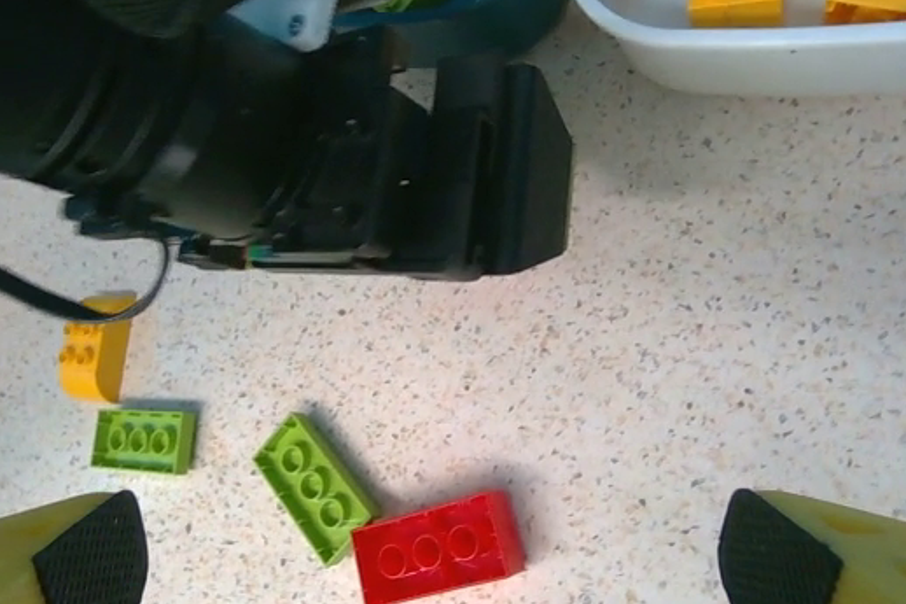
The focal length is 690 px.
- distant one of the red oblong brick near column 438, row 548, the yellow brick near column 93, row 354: The yellow brick.
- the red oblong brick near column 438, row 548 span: 0.068 m.
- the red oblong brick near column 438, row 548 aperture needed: 0.031 m.
